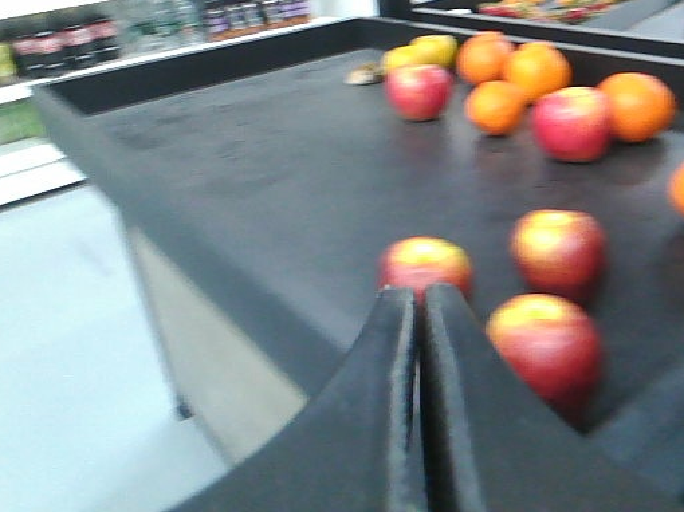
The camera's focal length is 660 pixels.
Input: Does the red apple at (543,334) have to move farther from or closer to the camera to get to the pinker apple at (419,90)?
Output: farther
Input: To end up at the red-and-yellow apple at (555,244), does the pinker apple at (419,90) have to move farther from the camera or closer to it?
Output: closer
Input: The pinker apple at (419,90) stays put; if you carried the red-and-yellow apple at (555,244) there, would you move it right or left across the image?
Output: left
